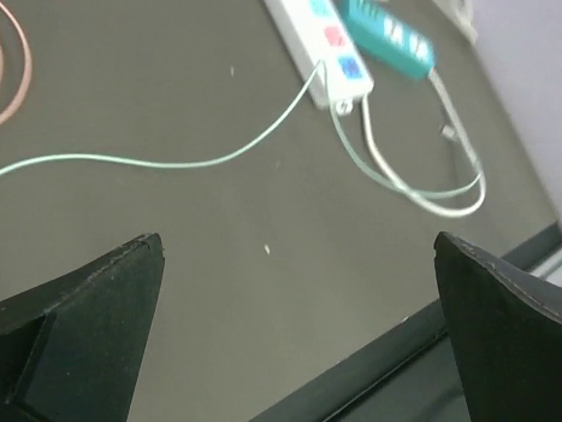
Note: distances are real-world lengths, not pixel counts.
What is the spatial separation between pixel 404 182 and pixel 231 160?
0.235 metres

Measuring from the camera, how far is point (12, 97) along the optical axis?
349mm

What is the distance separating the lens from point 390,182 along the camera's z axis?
551 millimetres

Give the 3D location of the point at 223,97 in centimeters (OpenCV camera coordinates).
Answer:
(-5.7, -11.2, 45.8)

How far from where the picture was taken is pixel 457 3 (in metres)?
0.814

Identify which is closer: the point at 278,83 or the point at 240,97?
the point at 240,97

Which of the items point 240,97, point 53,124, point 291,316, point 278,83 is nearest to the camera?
point 53,124

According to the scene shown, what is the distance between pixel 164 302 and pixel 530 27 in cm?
75.4

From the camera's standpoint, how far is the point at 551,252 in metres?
0.713

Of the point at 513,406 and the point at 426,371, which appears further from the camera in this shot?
the point at 426,371

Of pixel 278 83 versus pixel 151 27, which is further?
pixel 278 83

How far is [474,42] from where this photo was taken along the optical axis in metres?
0.793

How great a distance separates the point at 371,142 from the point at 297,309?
226 millimetres

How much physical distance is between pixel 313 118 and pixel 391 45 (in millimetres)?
173

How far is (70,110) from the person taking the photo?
14.56 inches

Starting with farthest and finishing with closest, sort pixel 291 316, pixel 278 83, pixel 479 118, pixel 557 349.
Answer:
pixel 479 118
pixel 278 83
pixel 291 316
pixel 557 349

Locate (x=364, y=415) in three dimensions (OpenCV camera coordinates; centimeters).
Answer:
(7.4, 18.1, 42.6)

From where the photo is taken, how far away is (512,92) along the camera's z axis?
81.3 centimetres

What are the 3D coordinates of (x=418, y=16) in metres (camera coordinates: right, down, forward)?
(0.218, -0.308, 0.721)

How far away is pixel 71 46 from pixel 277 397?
0.335 m

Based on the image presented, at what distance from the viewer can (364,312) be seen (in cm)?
46.6

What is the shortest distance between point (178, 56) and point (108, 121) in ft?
0.342

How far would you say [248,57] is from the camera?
19.37 inches
